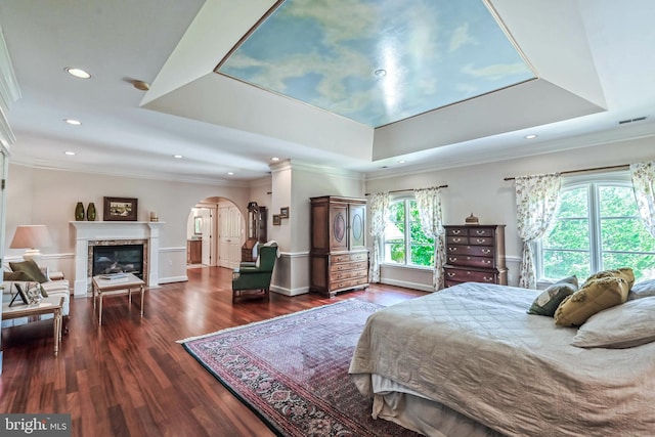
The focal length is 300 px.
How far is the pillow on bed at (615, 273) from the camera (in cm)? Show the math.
Edge pixels: (586, 279), (634, 282)
Real span ≈ 35.7 cm
Apparent span = √((634 − 586)² + (282 − 279)²) = 48 px
Depth = focal length × real span / apparent span = 300 × 35.7 / 48 = 223.1 cm
